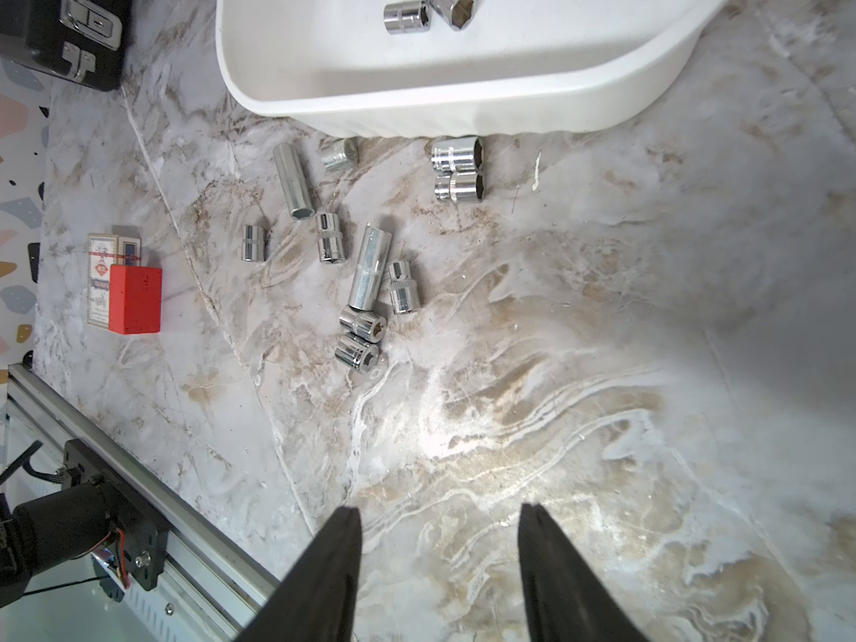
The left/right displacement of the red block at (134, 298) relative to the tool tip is 286 mm to the left.
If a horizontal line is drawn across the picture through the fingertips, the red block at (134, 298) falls above it.
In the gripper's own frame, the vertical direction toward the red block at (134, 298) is down.
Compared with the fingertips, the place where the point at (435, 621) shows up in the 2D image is lower.
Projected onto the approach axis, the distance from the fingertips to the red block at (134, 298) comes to 239 mm.
